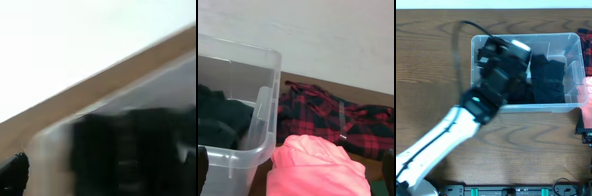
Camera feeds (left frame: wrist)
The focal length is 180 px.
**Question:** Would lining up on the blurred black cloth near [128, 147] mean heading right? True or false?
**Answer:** true

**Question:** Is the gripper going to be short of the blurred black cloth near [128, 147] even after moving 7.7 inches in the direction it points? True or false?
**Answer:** false

